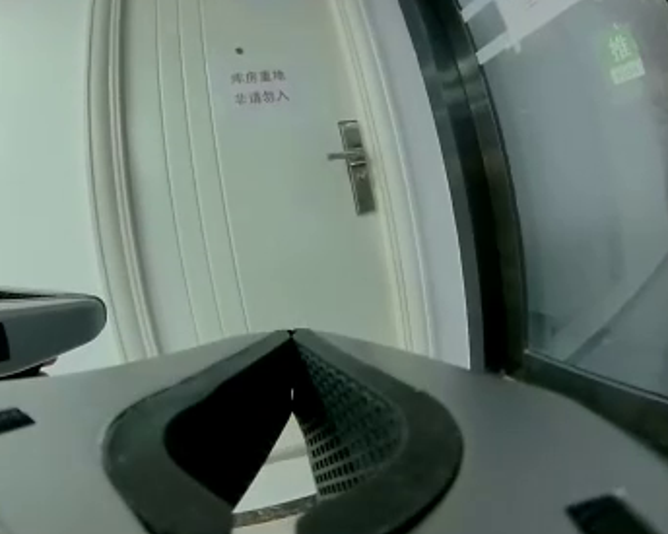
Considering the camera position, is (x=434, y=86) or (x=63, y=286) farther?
(x=434, y=86)

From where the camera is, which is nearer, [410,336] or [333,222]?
[333,222]

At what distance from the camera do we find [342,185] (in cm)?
95.5

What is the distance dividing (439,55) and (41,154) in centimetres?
143.8

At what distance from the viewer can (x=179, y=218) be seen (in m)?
0.798

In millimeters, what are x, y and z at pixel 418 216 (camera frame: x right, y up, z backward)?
(299, 168, -1016)

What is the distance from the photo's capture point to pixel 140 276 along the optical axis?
2.524 ft

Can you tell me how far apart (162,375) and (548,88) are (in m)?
1.061

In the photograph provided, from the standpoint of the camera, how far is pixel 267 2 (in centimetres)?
75.2

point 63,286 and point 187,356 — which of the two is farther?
point 63,286

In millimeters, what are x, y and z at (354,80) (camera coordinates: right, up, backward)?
(89, 647, -897)

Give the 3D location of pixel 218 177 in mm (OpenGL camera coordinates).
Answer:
(-352, 263, -817)

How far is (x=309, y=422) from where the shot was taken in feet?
0.346

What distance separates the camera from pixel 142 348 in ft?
2.573

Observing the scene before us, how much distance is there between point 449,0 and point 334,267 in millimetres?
1098

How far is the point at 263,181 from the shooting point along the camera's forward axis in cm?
86.5

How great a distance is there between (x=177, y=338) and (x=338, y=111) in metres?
0.919

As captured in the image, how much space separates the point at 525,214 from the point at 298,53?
0.974 m

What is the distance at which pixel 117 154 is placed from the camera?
672 mm

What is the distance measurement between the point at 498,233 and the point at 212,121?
109.1 cm

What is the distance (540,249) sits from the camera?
0.924 m
